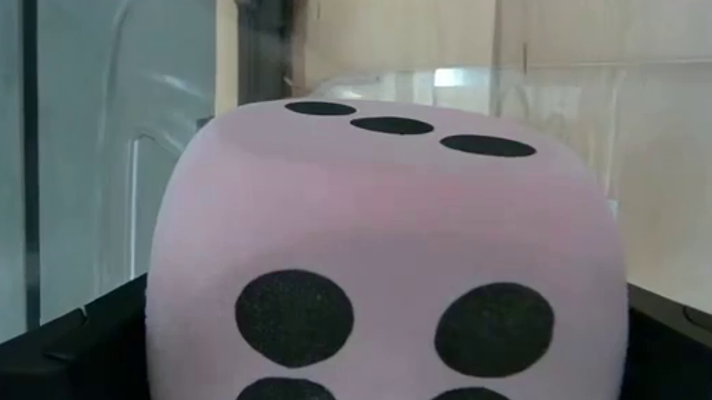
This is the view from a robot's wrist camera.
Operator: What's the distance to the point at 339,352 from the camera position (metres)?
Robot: 0.062
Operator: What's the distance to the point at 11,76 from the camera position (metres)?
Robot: 1.444
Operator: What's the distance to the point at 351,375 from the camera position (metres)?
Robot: 0.062
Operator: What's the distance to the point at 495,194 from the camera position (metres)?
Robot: 0.064
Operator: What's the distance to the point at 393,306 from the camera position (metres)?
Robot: 0.061
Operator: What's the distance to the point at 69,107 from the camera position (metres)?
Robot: 1.376
